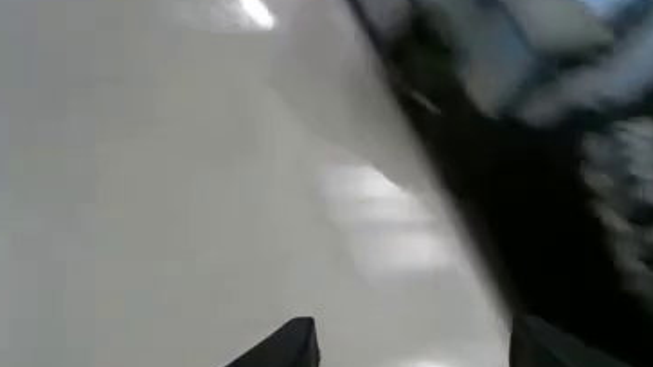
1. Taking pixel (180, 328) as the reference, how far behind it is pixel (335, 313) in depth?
That's about 5.1 centimetres.
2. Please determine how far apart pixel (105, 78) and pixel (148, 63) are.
Estimated: 2.8 centimetres.
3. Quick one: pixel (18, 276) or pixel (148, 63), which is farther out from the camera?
It's pixel (148, 63).
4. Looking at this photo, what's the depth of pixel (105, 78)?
The depth is 28.1 centimetres.
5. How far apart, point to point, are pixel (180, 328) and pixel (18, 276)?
About 6.0 centimetres apart.
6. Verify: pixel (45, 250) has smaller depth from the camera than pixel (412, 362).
yes
